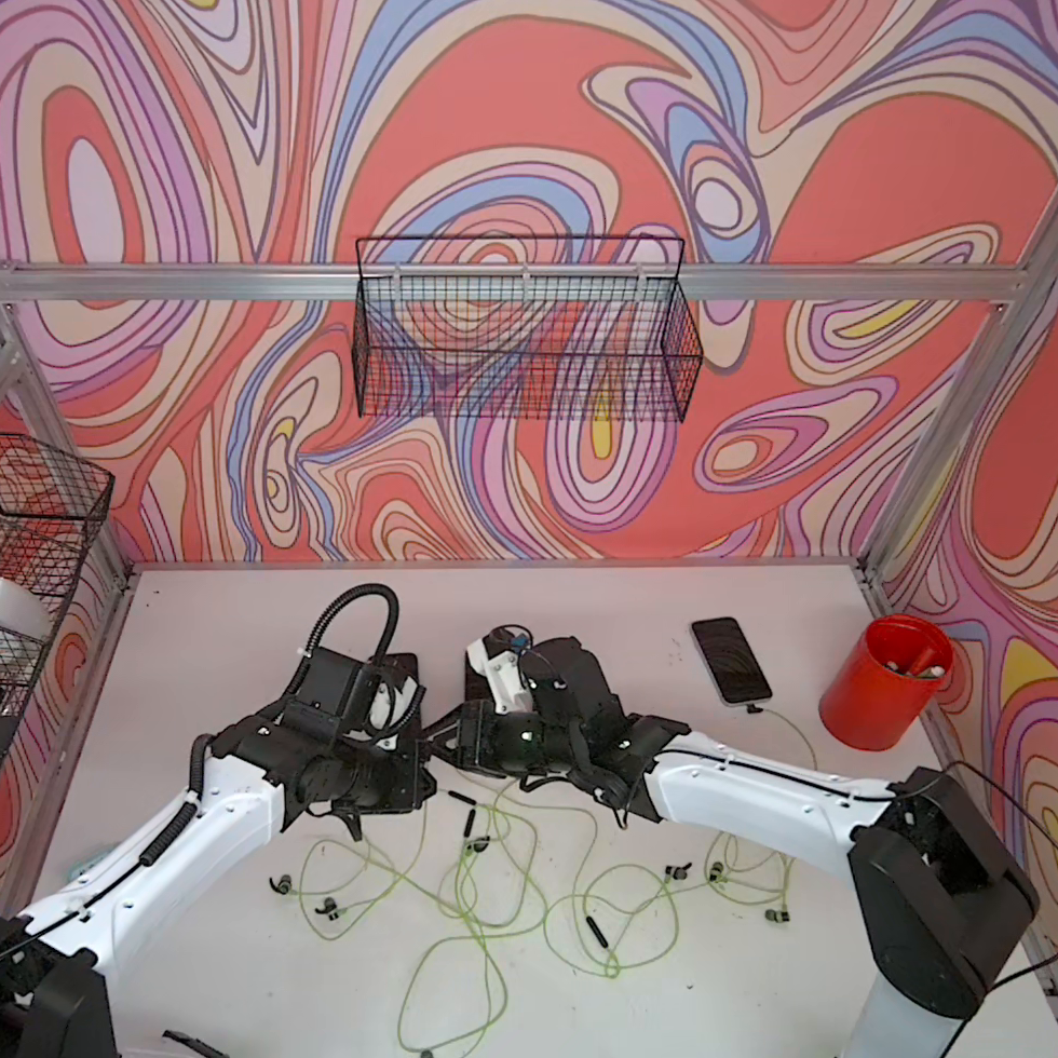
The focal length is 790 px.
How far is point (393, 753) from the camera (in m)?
0.749
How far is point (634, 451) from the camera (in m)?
1.118
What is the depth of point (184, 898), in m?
0.497
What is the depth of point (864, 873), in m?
0.474
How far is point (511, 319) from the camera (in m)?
0.976
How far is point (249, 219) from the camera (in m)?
0.879
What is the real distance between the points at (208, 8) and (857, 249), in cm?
72.6
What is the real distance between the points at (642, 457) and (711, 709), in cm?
36.9
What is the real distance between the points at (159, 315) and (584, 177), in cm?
52.1
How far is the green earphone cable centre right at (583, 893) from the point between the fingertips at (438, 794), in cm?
21.8
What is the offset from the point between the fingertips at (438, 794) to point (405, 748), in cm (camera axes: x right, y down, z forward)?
-2.9, -5.9, -8.3
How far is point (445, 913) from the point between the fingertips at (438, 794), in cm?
15.5
